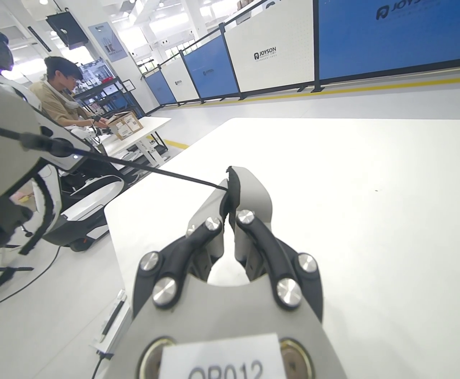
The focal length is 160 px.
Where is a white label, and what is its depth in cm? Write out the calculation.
Pixel: (254, 357)
Opposite edges: (162, 356), (281, 356)
Size in the image = 281 - 162 = 119 px
Physical size ~ 3.2 cm
Depth = focal length * physical size / size in the image = 160 * 3.2 / 119 = 4.3 cm
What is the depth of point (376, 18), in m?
1.354
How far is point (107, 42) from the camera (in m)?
2.892
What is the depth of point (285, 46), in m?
1.900
